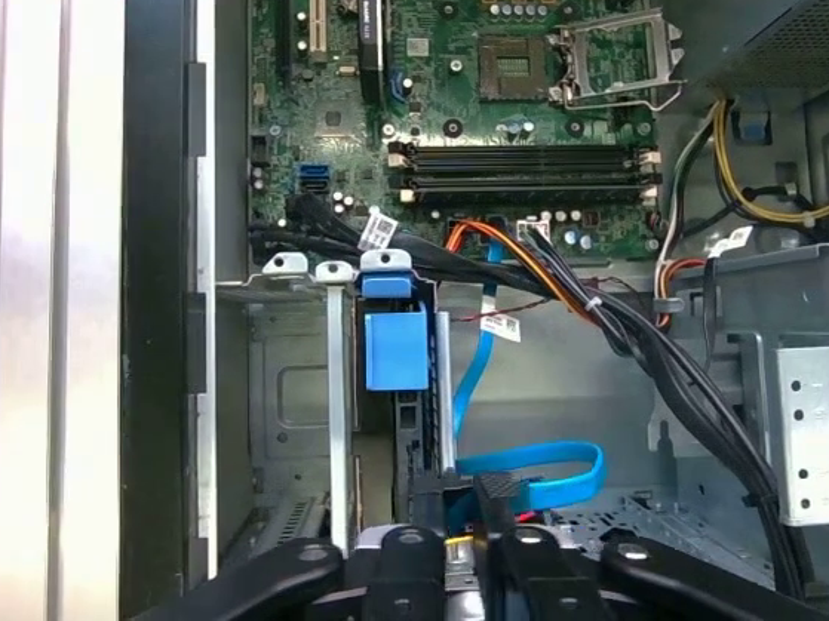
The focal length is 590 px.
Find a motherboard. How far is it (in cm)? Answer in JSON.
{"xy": [420, 94], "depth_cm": 35.3}
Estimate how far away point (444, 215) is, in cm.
34.3
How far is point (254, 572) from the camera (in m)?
0.099
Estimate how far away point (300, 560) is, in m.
0.103
